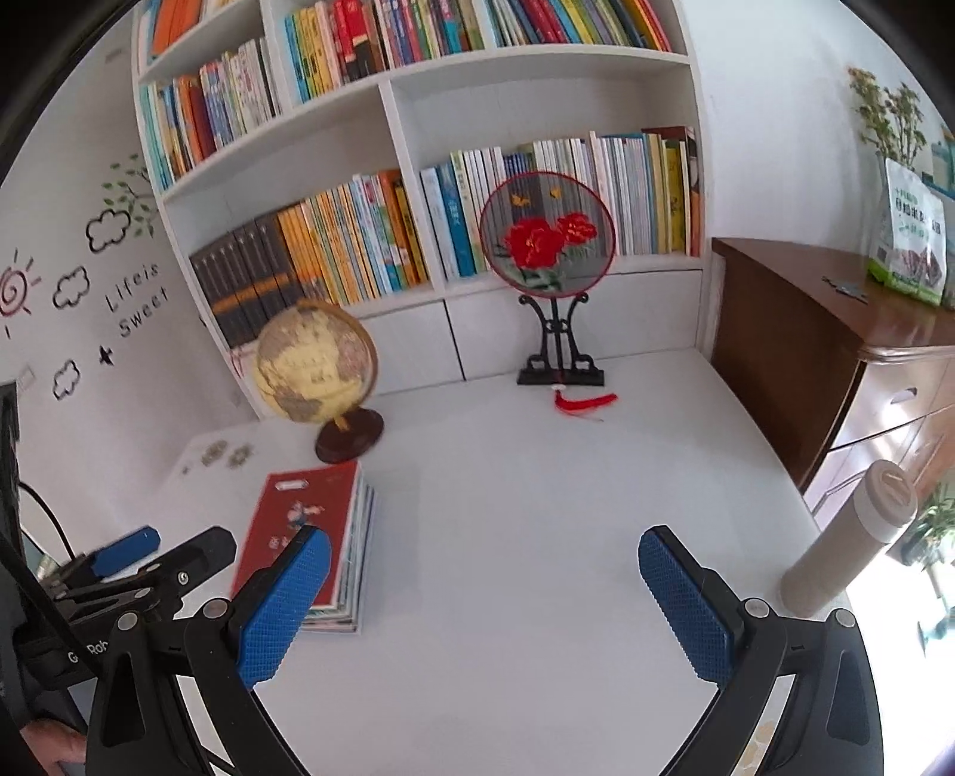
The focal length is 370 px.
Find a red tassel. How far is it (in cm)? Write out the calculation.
Pixel: (568, 405)
Edges: (555, 398), (607, 405)
Size in pixels = sqrt((607 - 555)^2 + (405 - 398)^2) = 52 px
Real size ≈ 9.0 cm
Depth = focal length * real size / size in pixels = 370 * 9.0 / 52 = 64.0 cm
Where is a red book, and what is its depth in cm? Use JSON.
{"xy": [313, 496], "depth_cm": 47.1}
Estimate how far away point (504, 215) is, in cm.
49.7
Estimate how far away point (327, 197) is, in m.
0.516
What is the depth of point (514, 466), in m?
0.538
